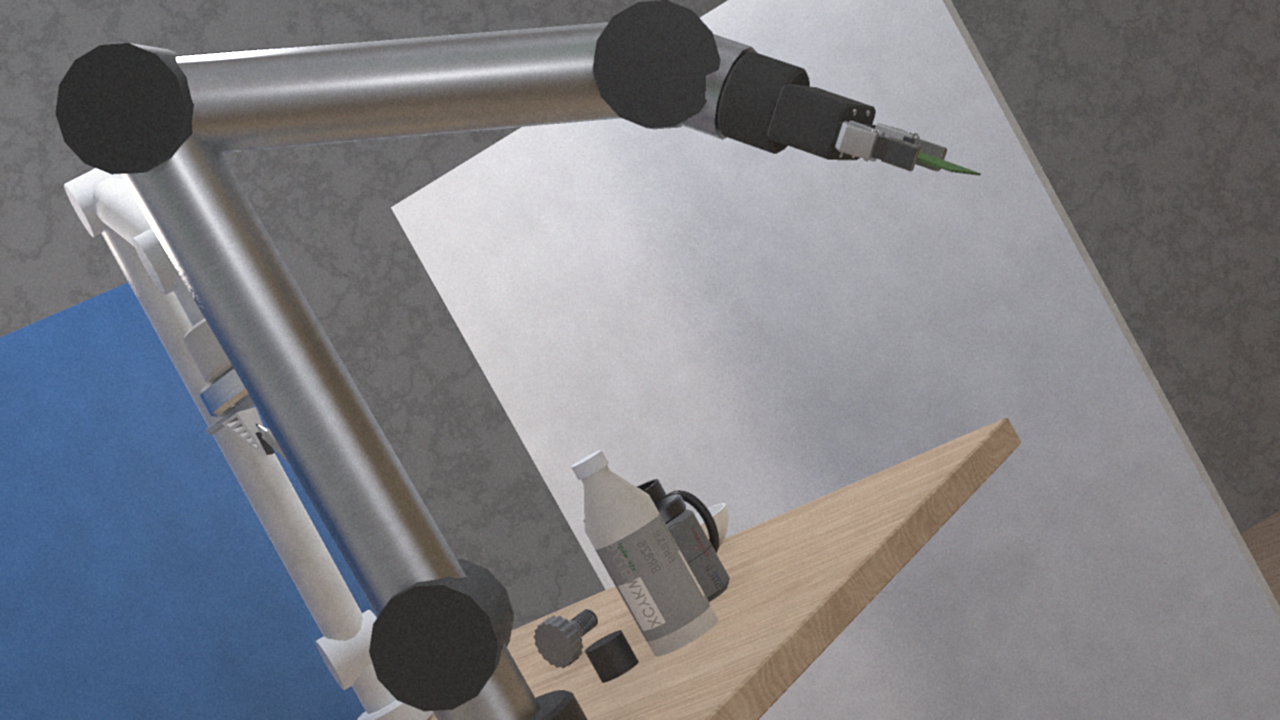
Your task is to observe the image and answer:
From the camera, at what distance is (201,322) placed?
187.0cm

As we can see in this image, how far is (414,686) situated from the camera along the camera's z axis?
1.69m

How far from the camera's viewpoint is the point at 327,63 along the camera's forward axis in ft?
5.58

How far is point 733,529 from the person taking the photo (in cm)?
267.5

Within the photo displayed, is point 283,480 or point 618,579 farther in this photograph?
point 283,480

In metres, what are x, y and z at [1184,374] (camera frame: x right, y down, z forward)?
(1.180, 0.031, 4.758)

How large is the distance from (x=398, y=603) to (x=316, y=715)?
0.82 meters

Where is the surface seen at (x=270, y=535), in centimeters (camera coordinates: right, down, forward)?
(-36.4, 17.3, 216.1)

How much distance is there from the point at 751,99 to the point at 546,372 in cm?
107.7

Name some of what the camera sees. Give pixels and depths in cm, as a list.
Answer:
- cylinder (611, 656): 189.0 cm
- bottle (642, 559): 186.3 cm

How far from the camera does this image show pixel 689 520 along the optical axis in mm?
2002

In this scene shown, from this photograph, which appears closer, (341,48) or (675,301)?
(341,48)

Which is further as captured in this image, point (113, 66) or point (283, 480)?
point (283, 480)

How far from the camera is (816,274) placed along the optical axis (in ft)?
8.22

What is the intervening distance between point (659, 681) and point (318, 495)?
31.8cm

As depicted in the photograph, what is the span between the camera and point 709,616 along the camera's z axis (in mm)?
1882

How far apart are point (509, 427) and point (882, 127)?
9.391 ft

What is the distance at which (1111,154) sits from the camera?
4.74 m
